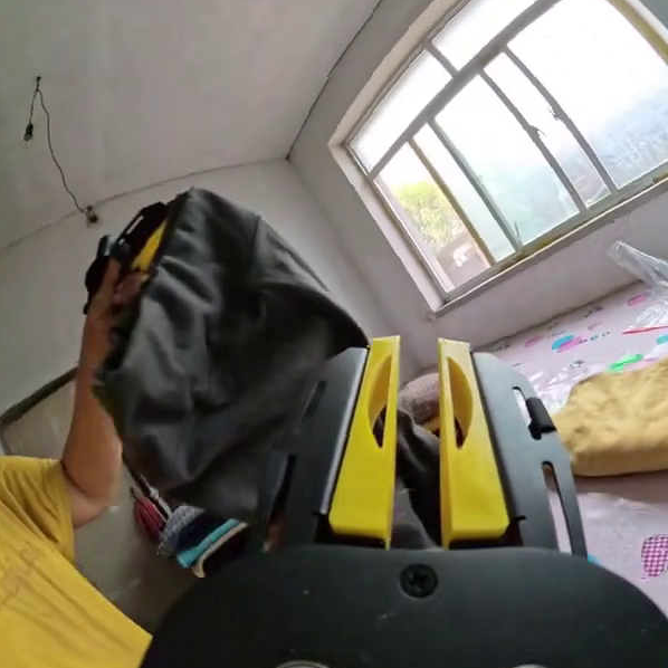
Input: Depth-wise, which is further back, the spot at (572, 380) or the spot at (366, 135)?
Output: The spot at (366, 135)
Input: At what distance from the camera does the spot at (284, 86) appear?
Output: 259 cm
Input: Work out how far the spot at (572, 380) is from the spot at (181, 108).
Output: 351 cm
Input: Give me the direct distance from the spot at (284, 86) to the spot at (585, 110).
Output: 270 cm
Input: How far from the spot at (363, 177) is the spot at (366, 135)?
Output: 47 cm
